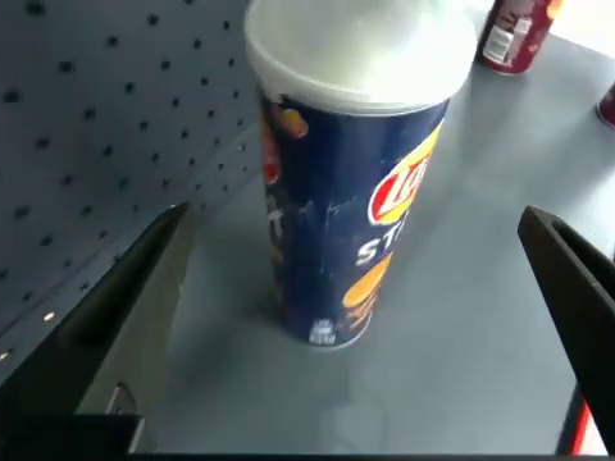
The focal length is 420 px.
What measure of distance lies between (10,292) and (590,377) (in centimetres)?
27.3

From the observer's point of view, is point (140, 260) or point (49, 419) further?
point (140, 260)

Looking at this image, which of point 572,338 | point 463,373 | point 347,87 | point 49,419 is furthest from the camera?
point 463,373

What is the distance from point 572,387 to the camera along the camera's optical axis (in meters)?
0.264

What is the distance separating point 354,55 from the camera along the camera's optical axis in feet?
0.400

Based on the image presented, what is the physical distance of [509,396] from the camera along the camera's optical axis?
26.2 cm

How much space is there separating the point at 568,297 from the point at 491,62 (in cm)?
44.1

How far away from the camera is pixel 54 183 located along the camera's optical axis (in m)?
0.233

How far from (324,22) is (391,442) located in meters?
0.230

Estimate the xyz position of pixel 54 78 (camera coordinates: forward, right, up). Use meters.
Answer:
(0.206, -0.119, 0.072)

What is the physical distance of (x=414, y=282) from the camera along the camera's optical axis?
31.4 centimetres

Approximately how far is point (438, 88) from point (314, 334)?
0.178m

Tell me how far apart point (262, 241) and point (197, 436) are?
0.145 metres

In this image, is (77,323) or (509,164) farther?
(509,164)

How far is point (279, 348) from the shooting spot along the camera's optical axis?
28.5 centimetres

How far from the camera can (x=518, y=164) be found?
389 mm

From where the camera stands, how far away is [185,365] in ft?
0.916

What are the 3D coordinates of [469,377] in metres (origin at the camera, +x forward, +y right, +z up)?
(0.270, 0.107, -0.097)

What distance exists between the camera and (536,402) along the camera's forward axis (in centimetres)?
25.9

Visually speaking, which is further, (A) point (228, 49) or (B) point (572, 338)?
(A) point (228, 49)

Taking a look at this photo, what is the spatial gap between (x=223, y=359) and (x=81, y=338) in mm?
212

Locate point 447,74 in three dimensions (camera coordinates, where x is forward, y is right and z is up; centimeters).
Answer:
(12.4, 4.2, 4.6)

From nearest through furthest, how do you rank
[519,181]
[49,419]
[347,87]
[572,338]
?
[49,419], [572,338], [347,87], [519,181]
